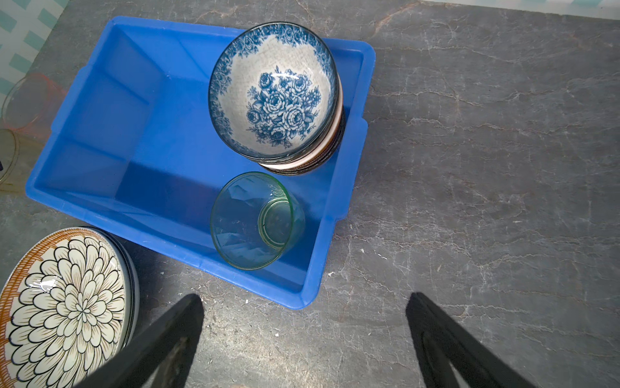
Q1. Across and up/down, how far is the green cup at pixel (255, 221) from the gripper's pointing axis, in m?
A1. Left 0.062 metres / down 0.080 metres

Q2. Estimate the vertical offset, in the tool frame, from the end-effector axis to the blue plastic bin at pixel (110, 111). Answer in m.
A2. Up 0.036 metres

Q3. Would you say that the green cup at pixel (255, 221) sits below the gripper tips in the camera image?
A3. No

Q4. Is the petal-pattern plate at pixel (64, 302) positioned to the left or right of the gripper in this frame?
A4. Left

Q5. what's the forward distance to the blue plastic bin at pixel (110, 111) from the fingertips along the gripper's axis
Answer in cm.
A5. 26.7 centimetres

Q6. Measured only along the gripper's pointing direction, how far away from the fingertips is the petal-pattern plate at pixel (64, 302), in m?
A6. 0.146 metres

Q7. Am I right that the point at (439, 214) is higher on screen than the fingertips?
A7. Yes

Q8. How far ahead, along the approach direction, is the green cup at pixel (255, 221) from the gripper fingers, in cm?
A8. 17.3 centimetres

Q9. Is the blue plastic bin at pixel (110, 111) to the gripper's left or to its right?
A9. Left

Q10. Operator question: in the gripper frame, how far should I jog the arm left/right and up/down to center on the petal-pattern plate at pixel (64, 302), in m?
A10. Left 0.338 metres / down 0.190 metres

